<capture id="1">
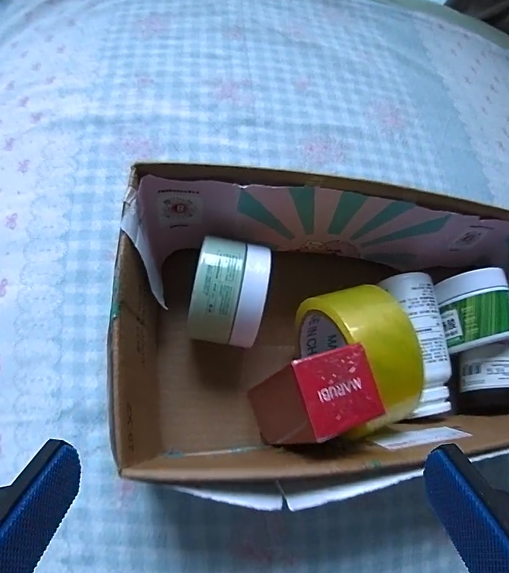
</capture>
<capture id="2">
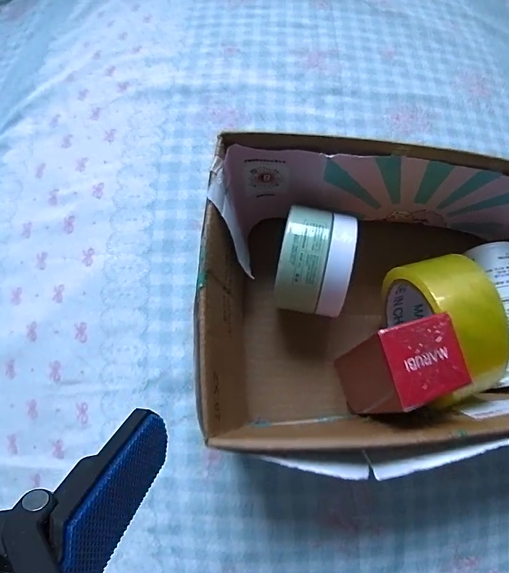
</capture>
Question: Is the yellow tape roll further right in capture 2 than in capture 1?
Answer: yes

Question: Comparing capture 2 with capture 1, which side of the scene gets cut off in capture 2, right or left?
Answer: right

